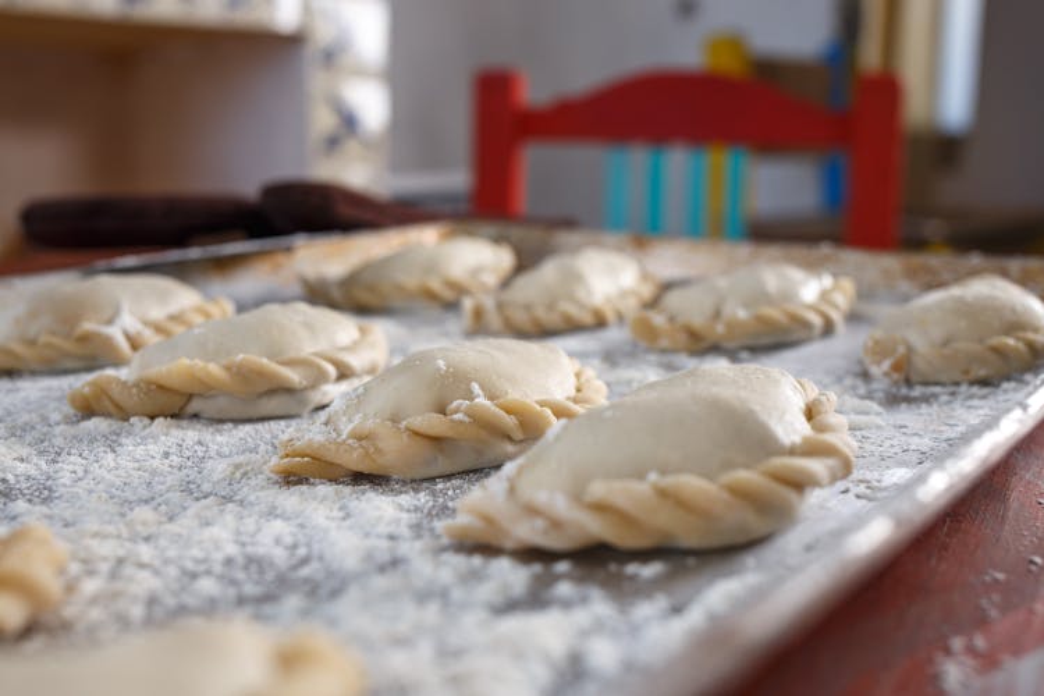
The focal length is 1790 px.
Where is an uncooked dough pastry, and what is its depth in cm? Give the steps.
Location: (667, 468)
Edges: (444, 526), (845, 423)
Size in the image = √((845 − 444)² + (526 − 423)²) = 414 px
Physical size ≈ 11.2 cm
Depth = focal length × physical size ÷ size in the image = 1790 × 11.2 ÷ 414 = 48.4 cm
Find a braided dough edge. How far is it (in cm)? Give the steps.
Location: (666, 500)
Edges: (448, 536), (852, 464)
Size in the image = √((852 − 448)² + (536 − 464)²) = 410 px
Physical size ≈ 10.8 cm
Depth = focal length × physical size ÷ size in the image = 1790 × 10.8 ÷ 410 = 47.2 cm
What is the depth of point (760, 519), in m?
0.472
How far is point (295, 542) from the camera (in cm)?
48.2
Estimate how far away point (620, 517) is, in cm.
46.8
